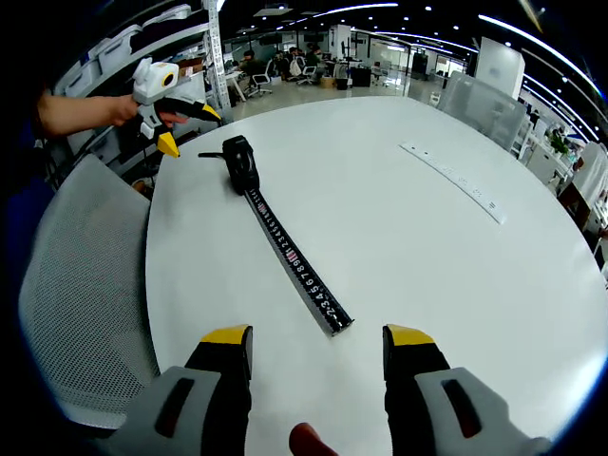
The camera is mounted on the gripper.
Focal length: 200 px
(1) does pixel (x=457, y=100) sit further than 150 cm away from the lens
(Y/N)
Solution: N
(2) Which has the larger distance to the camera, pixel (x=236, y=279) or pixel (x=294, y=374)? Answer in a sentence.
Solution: Between pixel (x=236, y=279) and pixel (x=294, y=374), the greater distance from the camera belongs to pixel (x=236, y=279).
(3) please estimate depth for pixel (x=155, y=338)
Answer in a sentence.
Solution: The distance from the camera to pixel (x=155, y=338) comes out to 17.2 cm.
